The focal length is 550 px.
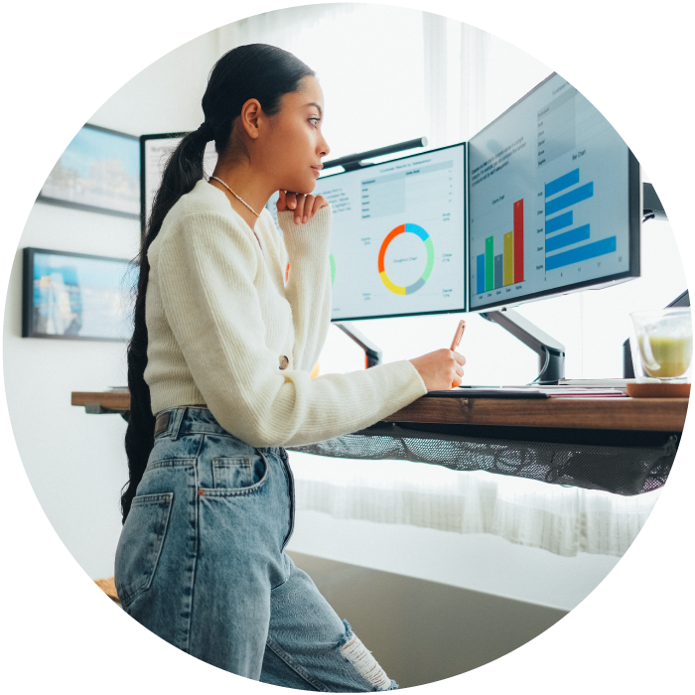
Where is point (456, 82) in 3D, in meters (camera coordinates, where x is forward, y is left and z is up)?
(1.68, -0.33, 0.81)

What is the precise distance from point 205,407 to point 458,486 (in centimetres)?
106

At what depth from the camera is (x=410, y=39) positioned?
179cm

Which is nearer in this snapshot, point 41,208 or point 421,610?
point 421,610

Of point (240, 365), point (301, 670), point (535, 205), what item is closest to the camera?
point (240, 365)

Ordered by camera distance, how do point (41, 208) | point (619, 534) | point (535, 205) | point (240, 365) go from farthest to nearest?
point (41, 208)
point (619, 534)
point (535, 205)
point (240, 365)

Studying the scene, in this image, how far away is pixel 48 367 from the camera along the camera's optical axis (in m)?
2.02

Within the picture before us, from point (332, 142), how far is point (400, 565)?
1457mm

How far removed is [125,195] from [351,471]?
1.44 meters

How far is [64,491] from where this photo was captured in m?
2.05

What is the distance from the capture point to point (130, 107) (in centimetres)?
226

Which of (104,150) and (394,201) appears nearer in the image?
(394,201)

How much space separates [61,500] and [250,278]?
5.86 feet

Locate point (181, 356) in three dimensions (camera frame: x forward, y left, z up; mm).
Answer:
(674, 203, -12)

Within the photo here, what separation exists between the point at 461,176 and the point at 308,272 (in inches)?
17.9

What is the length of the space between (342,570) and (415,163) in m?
1.20

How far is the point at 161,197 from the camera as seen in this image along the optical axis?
2.75ft

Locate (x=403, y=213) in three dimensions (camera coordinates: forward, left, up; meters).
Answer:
(1.32, -0.13, 0.32)

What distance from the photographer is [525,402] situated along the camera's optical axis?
0.63 m

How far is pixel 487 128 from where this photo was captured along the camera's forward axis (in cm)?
114

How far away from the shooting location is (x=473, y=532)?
1.50 m

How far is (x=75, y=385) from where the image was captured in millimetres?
2088

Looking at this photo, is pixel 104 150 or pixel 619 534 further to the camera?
pixel 104 150
